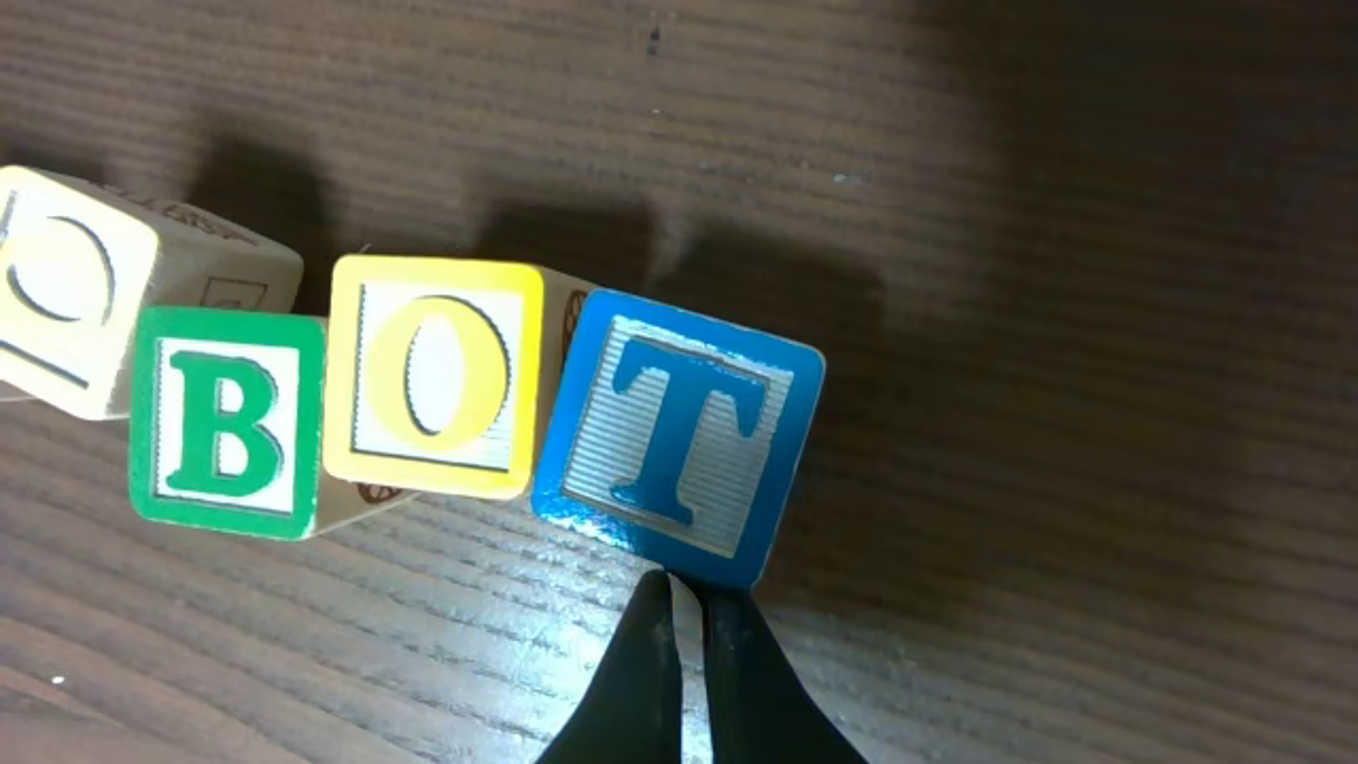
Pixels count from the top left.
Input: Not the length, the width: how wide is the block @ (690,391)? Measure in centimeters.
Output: 3.0 centimeters
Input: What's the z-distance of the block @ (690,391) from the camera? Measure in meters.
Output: 0.085 meters
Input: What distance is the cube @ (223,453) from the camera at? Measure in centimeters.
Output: 9.4 centimeters
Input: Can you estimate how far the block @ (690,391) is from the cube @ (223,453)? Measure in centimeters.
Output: 6.5 centimeters
